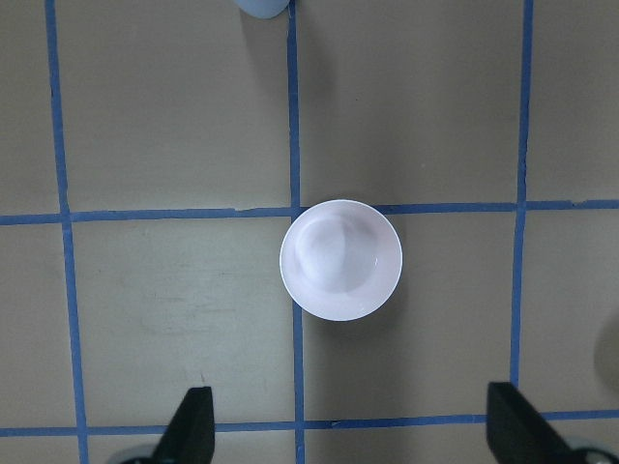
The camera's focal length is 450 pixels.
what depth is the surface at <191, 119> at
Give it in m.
0.462 m
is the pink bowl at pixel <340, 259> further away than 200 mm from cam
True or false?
True
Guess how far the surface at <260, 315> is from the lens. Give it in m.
0.487 m
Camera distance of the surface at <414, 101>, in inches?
18.3 in
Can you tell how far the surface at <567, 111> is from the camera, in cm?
46.8 cm
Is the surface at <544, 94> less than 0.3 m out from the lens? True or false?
False
